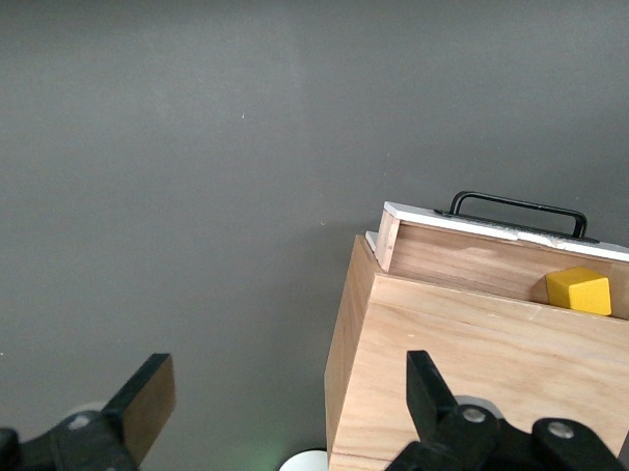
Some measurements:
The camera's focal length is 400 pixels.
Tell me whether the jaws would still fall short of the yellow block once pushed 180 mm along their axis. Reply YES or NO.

YES

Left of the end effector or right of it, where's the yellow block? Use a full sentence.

To center on the yellow block, the arm must translate right.

